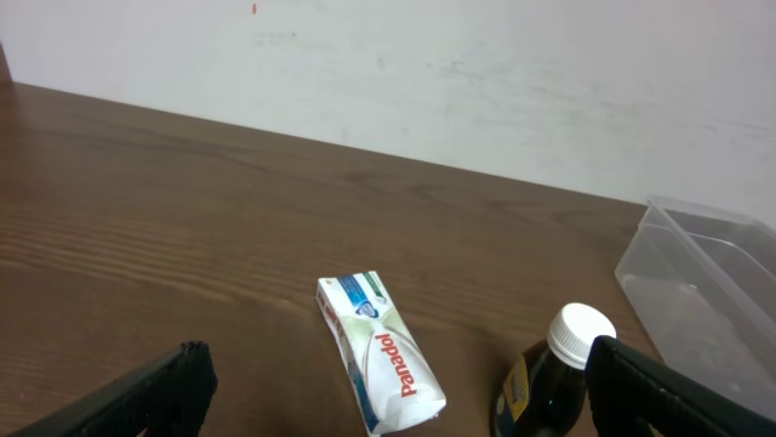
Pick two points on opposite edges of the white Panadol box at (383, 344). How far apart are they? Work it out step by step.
Physical size: about 5.1 cm
Edge pixels: (342, 361), (410, 335)
Apparent size = sqrt((410 - 342)^2 + (361 - 335)^2) = 73 px
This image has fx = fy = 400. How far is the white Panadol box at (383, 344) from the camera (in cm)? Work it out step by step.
Depth = focal length * physical size / apparent size = 400 * 5.1 / 73 = 27.9 cm
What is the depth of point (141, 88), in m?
0.582
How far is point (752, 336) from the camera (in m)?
0.290
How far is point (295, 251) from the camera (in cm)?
38.7
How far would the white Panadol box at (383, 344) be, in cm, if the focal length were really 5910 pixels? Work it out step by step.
Depth = focal length * physical size / apparent size = 5910 * 5.1 / 73 = 412.9 cm
